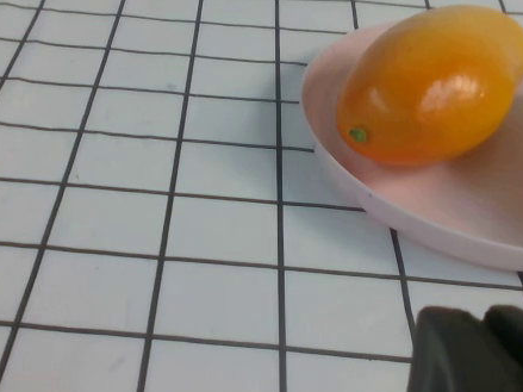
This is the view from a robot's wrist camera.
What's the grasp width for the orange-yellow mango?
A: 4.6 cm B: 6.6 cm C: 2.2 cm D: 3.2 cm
B
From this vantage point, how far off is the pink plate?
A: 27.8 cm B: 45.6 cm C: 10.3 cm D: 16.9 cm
A
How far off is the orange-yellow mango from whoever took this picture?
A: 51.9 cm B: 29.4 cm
B
